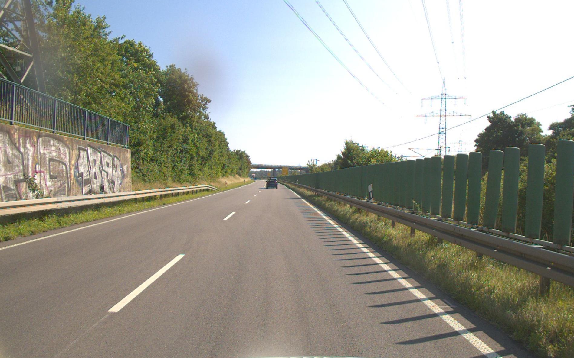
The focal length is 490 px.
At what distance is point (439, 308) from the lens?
19.2ft

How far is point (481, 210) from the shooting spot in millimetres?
8449

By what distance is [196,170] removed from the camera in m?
58.5

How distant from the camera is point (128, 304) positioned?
5886 mm

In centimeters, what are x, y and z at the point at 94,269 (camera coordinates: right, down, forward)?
(-312, 140, 795)

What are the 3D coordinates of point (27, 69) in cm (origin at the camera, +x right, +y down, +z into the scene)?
(-1127, -455, 2124)

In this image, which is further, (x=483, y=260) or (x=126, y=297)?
(x=483, y=260)

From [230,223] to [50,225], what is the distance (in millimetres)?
5263

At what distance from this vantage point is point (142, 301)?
599 centimetres

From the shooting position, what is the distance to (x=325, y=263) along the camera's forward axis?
8788 mm

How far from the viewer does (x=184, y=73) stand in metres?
56.6

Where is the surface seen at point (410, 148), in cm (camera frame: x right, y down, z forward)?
(1919, -457, 7566)

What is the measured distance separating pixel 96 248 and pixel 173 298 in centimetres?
501

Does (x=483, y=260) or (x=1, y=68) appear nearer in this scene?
(x=483, y=260)

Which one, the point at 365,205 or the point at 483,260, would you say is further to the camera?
the point at 365,205

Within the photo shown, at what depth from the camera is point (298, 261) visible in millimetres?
8951

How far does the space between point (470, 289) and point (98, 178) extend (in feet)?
52.7

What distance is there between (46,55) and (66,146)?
613 centimetres

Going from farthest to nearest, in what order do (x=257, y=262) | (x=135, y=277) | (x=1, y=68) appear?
(x=1, y=68) > (x=257, y=262) > (x=135, y=277)

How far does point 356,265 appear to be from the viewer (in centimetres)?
864

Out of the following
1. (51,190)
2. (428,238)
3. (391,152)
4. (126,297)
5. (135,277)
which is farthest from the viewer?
(391,152)

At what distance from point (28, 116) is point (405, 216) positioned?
10917 millimetres

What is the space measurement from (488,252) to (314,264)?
2.93m
